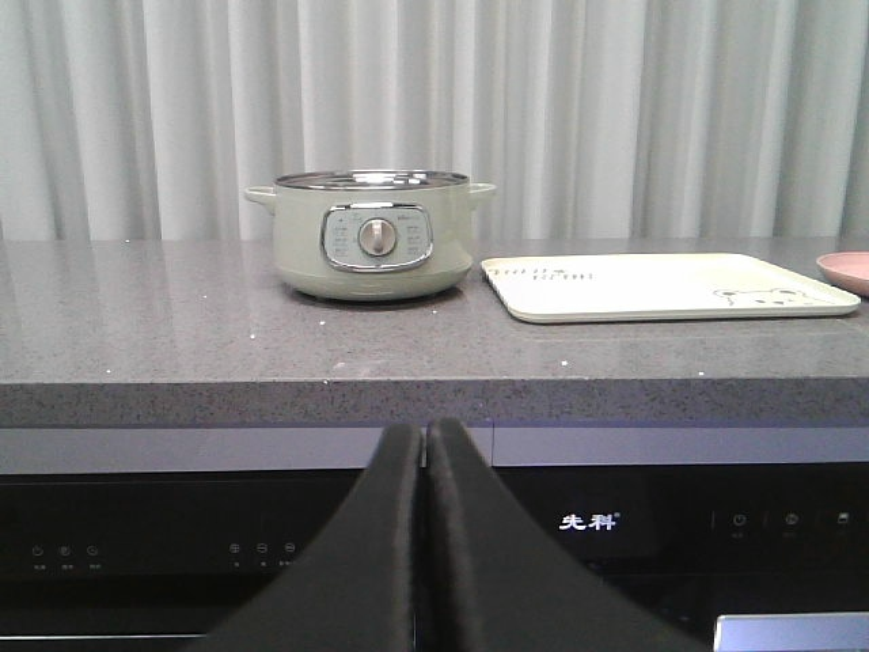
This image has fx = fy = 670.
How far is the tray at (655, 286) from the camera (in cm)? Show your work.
Physical size ≈ 37.9 cm
Opposite edges: (496, 290), (823, 282)
Size in pixels = √((823 − 496)² + (290 − 282)²) = 327 px
Distance = focal length × physical size / size in pixels = 670 × 37.9 / 327 = 77.7 cm
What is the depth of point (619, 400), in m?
0.562
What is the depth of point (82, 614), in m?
0.614
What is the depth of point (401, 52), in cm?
109.8
